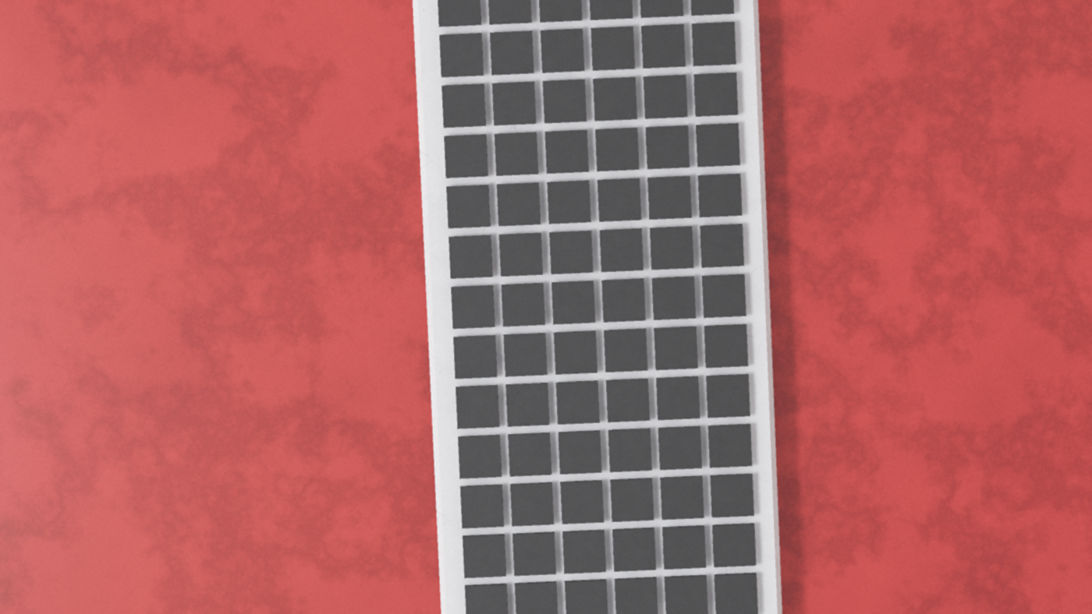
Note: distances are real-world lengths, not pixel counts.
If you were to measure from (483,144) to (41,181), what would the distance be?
0.563 feet

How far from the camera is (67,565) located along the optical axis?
910 mm

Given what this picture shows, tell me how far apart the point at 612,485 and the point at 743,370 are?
0.217 feet

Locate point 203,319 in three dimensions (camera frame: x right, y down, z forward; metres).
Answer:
(-0.132, 0.005, 0.905)

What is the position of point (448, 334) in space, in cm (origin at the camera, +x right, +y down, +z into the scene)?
(-3.7, 1.0, 89.1)

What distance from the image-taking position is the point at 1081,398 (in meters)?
0.906

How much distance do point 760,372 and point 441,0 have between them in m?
0.185

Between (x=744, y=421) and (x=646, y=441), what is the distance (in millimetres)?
38

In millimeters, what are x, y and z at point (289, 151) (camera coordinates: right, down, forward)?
(-98, -60, 902)

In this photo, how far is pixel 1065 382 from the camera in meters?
0.905

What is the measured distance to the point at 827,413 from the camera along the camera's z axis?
90.6cm

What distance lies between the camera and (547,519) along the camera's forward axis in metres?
0.892

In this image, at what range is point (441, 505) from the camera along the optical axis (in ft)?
2.935

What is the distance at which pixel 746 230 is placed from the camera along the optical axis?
2.916 feet

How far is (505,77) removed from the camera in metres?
0.886

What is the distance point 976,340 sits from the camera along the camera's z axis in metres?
0.905

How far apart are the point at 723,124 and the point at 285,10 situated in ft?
0.568

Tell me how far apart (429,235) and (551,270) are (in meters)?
0.048
